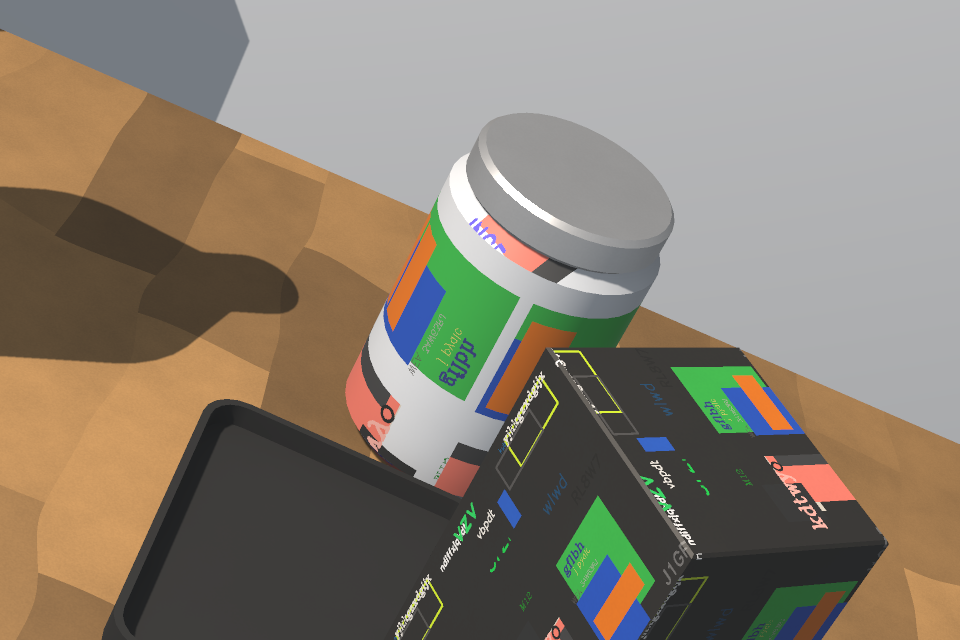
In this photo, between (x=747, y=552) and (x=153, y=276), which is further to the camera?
(x=153, y=276)

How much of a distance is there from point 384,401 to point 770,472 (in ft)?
0.879

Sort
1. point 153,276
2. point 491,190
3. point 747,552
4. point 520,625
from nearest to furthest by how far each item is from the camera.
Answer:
point 747,552 < point 520,625 < point 491,190 < point 153,276

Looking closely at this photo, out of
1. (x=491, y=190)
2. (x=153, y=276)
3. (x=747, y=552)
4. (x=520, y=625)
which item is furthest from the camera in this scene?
(x=153, y=276)

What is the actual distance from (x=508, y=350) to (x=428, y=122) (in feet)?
0.897

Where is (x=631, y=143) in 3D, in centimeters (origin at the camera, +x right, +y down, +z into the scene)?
(6.9, -8.0, 102.4)

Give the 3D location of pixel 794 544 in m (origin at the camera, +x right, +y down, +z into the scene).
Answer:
(0.076, 0.054, 0.542)

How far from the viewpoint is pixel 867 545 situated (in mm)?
557

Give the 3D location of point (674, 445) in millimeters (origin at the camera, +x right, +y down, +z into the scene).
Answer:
(48, 31, 554)

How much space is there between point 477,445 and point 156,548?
128 millimetres

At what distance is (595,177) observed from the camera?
787 mm

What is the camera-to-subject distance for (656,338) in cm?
96.8

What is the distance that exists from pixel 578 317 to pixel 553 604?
0.221 m

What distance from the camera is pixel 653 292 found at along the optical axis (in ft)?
3.493

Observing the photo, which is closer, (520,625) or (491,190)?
(520,625)

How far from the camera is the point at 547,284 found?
0.761 meters

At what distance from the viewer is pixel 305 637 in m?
0.728

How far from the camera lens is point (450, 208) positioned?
77.7cm

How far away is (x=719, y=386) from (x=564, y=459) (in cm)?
5.1

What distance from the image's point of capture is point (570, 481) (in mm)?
558

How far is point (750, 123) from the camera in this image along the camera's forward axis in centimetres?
101.2

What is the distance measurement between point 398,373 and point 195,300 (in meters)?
0.097
